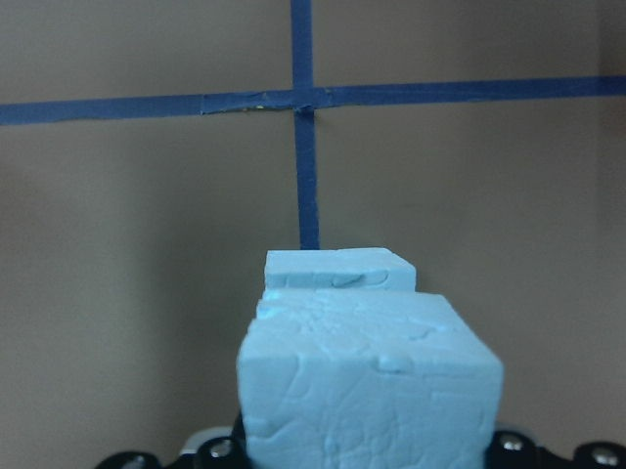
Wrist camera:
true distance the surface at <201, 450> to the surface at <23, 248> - 173 mm
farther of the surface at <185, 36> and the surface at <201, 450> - the surface at <185, 36>
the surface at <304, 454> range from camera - 111 mm
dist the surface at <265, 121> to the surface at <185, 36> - 55 mm
